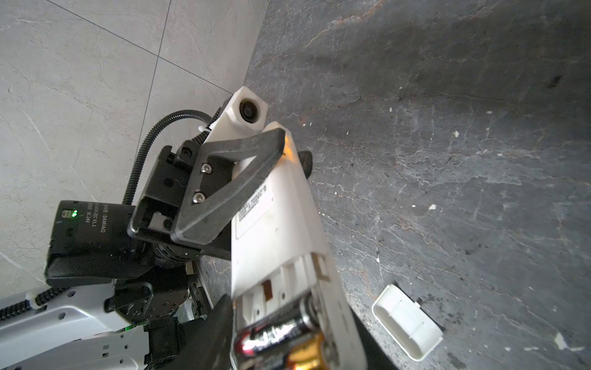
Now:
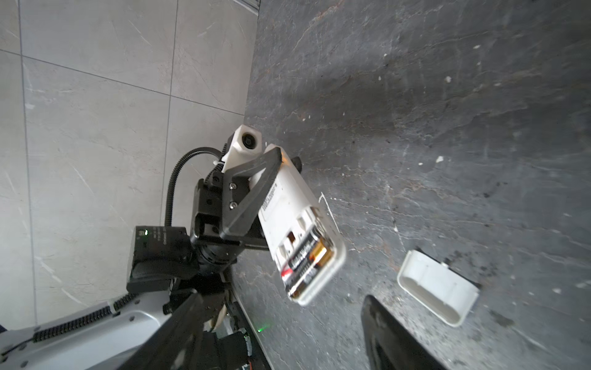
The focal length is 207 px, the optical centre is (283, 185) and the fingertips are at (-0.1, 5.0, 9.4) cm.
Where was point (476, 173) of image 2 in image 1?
[462, 230]
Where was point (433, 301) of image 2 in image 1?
[399, 333]
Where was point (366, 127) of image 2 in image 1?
[367, 153]
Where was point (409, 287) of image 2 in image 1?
[380, 316]
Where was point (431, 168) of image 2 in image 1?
[422, 213]
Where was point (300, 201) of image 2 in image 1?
[296, 234]
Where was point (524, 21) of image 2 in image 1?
[536, 103]
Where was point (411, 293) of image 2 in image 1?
[380, 321]
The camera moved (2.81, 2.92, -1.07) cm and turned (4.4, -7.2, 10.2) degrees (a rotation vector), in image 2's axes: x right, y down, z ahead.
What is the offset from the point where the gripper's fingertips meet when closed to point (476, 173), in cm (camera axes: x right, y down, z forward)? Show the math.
In image 1: (462, 230)
Lens distortion: small
Without the rotation = (462, 230) rotated by (-4.4, 7.2, -10.2) degrees = (524, 214)
Shift in x = 524 - 476 = 48 px
Pixels from centre = 524 - 283 = 241 px
Depth = (focal length * move right - pixels from centre * move ahead) / shift = (207 * 2.81 - 241 * (-1.07)) / 48 = (581.67 - (-257.87)) / 48 = 839.54 / 48 = 17.5 cm
Right of the camera: about 16.5 cm
Down from the camera: about -1.0 cm
Offset = (right, down, depth) - fingertips = (16.5, -1.0, 17.5) - (-0.1, 5.0, 9.4) = (16.6, -6.0, 8.1) cm
Between the fingers? no
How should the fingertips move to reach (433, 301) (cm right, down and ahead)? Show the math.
In image 1: (399, 333)
Lens distortion: small, but non-square pixels can throw off triangulation
Depth: about 19.3 cm
Right of the camera: about 14.1 cm
Down from the camera: about 10.1 cm
Offset = (right, down, depth) - fingertips = (14.1, 10.1, 19.3) - (-0.1, 5.0, 9.4) = (14.2, 5.1, 9.9) cm
Between the fingers? no
